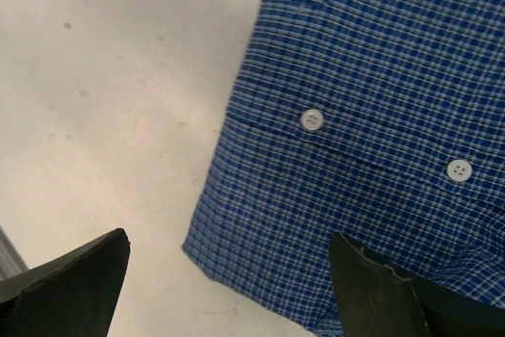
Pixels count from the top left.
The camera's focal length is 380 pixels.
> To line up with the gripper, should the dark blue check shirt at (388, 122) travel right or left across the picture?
Left
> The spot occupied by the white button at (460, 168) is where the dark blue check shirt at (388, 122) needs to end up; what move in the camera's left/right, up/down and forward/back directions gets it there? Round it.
Right by 4 cm / down by 3 cm / back by 1 cm
